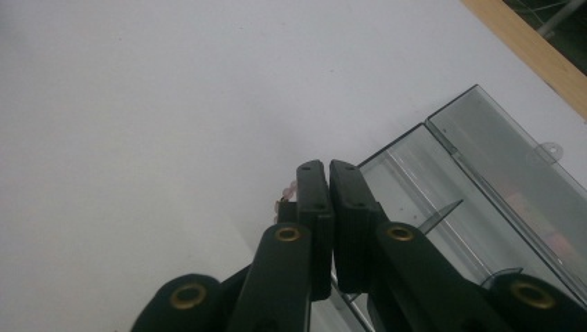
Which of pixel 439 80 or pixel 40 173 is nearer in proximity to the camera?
pixel 40 173

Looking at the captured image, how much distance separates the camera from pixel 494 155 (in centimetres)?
27.1

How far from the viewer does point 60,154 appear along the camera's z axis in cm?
20.5

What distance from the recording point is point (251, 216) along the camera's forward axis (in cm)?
21.1

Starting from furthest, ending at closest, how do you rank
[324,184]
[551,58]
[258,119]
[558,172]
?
[551,58] > [558,172] > [258,119] > [324,184]

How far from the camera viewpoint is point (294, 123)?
247 mm

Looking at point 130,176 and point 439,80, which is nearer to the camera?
point 130,176

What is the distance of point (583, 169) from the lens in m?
0.283

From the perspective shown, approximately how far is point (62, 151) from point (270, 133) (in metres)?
0.145

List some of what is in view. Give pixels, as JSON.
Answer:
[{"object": "box", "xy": [476, 194]}]

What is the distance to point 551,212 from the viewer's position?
0.847ft

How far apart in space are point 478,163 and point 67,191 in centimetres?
31.9

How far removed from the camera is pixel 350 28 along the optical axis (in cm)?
30.3

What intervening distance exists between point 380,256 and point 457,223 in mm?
205

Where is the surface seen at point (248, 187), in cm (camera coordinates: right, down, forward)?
(-3.2, 1.6, 21.9)

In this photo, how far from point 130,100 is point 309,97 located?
0.142 meters

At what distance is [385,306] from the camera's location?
65 millimetres

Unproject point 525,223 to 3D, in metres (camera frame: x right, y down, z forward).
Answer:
(0.194, 0.048, 0.249)
